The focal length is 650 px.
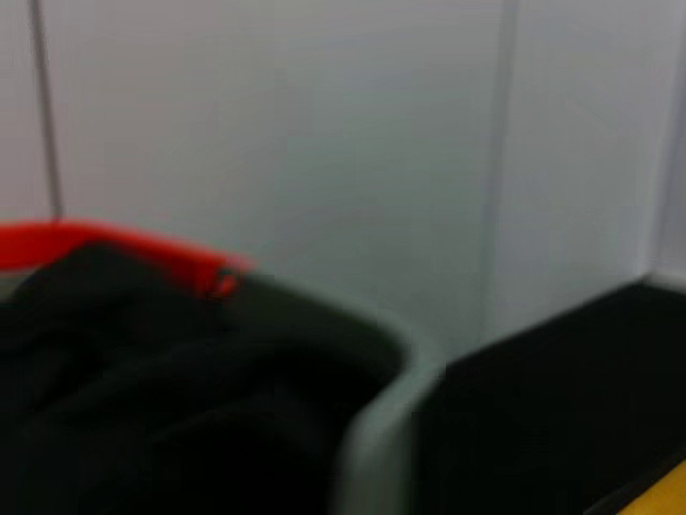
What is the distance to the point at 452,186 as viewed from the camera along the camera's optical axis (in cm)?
55.2

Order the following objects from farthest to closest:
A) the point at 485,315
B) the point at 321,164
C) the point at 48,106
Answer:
the point at 485,315 → the point at 321,164 → the point at 48,106

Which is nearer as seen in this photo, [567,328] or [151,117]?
[151,117]

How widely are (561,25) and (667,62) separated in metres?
0.23

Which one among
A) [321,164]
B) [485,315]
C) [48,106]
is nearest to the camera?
[48,106]

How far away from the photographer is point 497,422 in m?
0.52

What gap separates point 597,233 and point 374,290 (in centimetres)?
35.3

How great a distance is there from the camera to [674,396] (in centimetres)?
57.6

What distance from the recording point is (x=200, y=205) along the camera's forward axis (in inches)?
15.65

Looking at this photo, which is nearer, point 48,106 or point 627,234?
point 48,106

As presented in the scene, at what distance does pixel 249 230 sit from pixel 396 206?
137 mm

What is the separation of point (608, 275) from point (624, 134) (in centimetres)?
17.0

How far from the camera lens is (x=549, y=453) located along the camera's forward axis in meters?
0.49

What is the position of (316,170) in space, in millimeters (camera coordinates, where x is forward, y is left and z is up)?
(450, 13, 62)

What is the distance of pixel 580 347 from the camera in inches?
26.03

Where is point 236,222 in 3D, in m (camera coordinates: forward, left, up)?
(0.417, 0.064, 0.024)

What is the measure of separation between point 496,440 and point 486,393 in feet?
0.22

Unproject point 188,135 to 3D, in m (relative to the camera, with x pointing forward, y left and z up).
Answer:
(0.382, 0.086, 0.073)

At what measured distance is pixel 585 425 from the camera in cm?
52.4

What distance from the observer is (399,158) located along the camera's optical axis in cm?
50.1

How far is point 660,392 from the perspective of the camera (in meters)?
0.58

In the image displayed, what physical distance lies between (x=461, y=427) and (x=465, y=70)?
28.3 centimetres

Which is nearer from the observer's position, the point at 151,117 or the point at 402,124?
the point at 151,117
